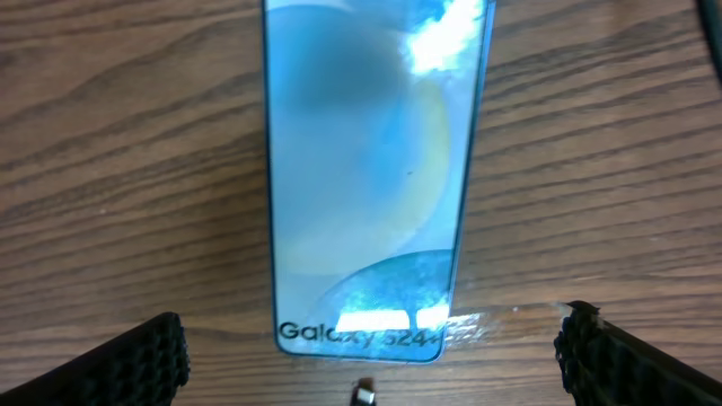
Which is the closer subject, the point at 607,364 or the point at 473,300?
the point at 607,364

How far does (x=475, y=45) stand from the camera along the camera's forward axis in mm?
121

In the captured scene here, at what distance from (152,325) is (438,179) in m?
0.100

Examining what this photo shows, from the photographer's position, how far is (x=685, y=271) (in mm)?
158

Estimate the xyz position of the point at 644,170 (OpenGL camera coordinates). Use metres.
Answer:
(0.112, 0.013, -0.143)

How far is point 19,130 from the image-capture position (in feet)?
0.467

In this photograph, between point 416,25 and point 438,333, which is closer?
point 416,25

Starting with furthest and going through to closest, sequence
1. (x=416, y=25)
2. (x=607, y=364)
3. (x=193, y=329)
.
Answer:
(x=193, y=329), (x=416, y=25), (x=607, y=364)

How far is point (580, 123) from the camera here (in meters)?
0.138

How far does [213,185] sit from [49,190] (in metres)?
0.069

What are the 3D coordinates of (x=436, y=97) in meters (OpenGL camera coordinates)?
(0.026, 0.037, -0.127)

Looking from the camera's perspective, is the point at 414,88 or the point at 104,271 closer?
the point at 414,88

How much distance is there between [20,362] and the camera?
7.06 inches

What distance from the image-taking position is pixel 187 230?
0.508ft

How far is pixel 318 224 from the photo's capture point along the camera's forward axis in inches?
5.67

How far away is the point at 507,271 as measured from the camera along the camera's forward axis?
15.9 centimetres

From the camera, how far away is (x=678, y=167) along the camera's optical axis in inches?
5.62

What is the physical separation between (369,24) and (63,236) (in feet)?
0.508

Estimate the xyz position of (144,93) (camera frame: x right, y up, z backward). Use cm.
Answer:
(-8.2, 4.2, -13.7)

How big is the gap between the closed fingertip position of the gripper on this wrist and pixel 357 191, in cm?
5.8

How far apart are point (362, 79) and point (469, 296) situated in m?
0.104

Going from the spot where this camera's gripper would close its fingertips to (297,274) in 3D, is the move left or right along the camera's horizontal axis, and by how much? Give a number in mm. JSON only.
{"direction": "left", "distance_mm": 26}

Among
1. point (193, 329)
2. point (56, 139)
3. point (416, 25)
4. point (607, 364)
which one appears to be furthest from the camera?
point (193, 329)

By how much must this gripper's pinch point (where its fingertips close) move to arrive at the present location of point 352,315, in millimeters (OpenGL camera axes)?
(-3, -14, -62)

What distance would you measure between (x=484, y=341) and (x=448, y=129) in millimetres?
103

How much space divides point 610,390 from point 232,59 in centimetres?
14.4

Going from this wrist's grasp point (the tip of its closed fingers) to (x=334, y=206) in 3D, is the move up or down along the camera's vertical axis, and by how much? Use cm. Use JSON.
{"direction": "up", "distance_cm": 3.2}
